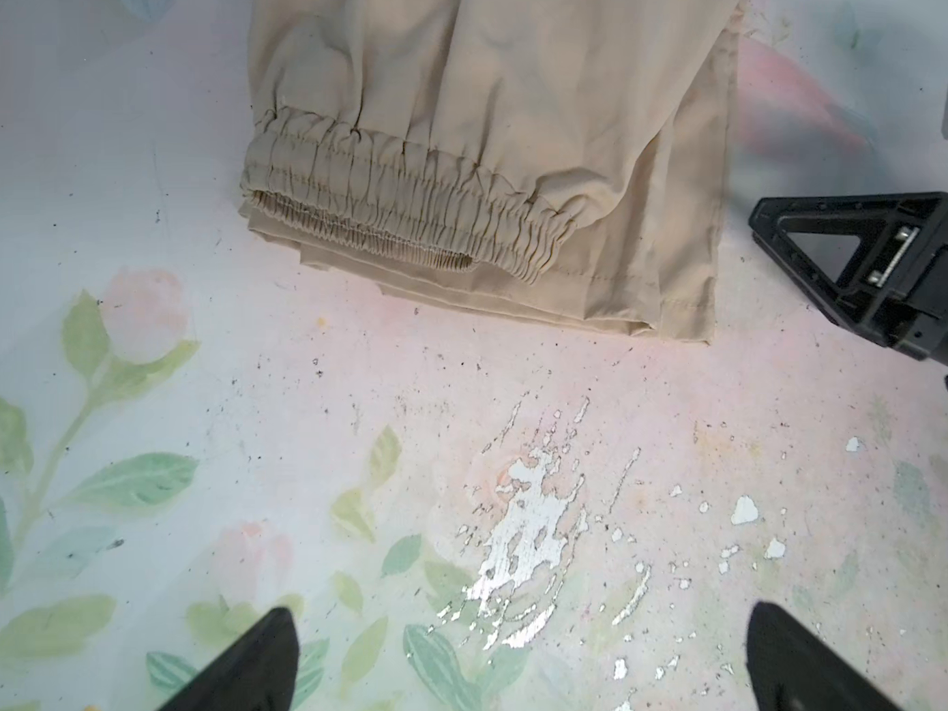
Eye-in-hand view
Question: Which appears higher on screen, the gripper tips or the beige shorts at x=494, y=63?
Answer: the beige shorts at x=494, y=63

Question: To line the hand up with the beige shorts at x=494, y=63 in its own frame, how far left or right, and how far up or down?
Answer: 1 cm left and 11 cm up

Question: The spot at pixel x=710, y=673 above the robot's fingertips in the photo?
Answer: no

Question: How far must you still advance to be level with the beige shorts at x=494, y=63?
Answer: 17 cm

